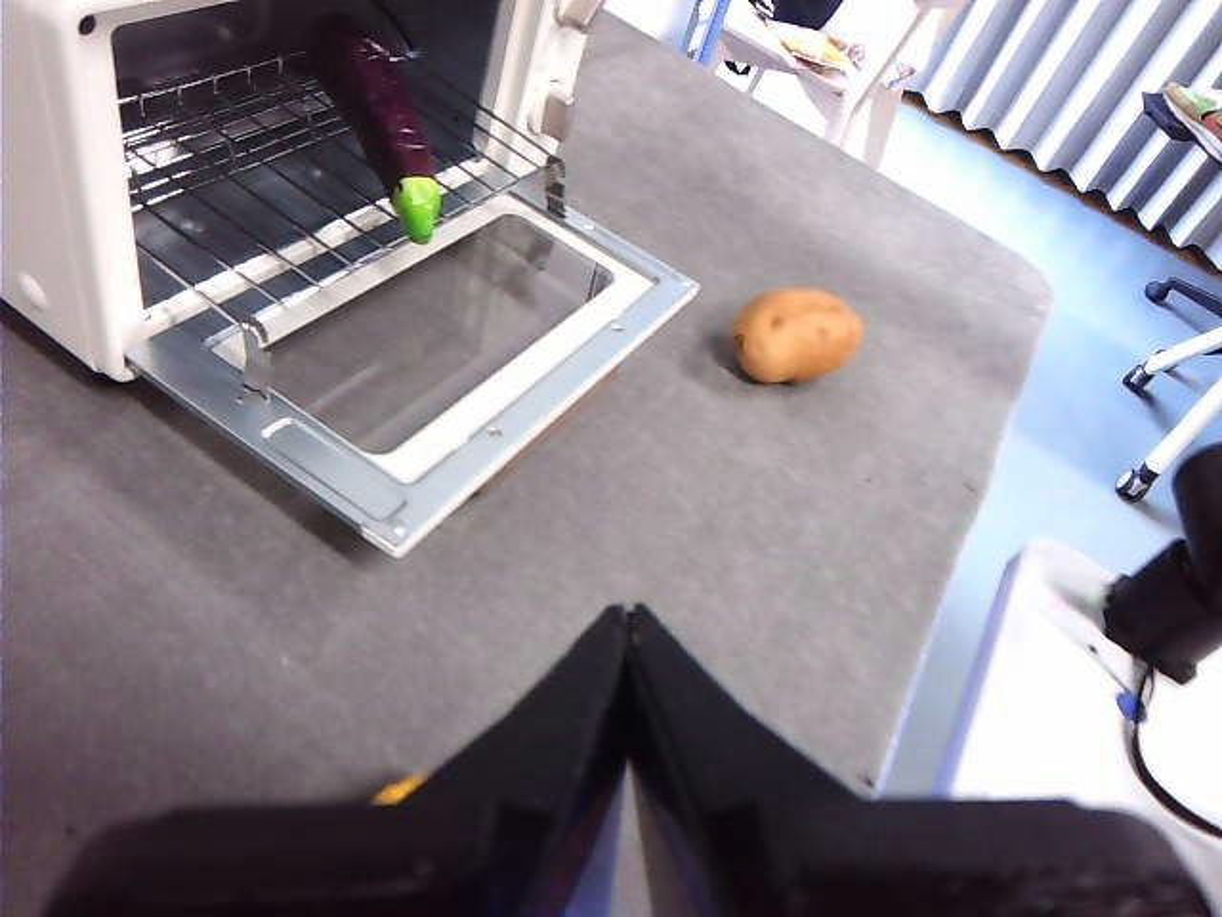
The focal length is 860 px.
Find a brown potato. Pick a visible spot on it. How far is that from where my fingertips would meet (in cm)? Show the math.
Where the fingertips would meet: at (632, 667), depth ≈ 12.3 cm
Brown potato: at (797, 335), depth ≈ 55.8 cm
Forward = object depth − fingertip depth = 55.8 − 12.3 = 43.5 cm
Right of the fingertips ≈ 11.0 cm
Down from the fingertips ≈ -11.0 cm
Total distance = √(forward² + right² + down²) = √(43.5² + 11.0² + (-11.0)²) = 46.2 cm
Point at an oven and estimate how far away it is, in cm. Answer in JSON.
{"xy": [48, 230], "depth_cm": 34.9}
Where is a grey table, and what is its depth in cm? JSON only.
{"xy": [764, 516], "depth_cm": 51.0}
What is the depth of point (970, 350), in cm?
69.8
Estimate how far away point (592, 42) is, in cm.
86.0
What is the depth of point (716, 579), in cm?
46.8
